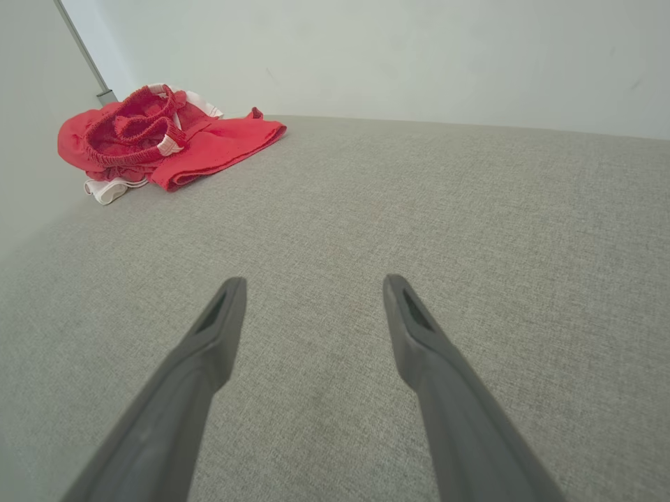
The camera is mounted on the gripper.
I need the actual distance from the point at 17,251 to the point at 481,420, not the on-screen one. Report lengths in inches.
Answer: approx. 21.2 in
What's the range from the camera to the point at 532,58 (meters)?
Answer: approx. 0.454 m
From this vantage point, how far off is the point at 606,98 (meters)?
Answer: approx. 0.432 m
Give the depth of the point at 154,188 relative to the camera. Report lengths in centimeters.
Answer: approx. 39.5 cm
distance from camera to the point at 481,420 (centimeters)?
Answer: approx. 6.4 cm
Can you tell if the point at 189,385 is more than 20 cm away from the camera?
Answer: no
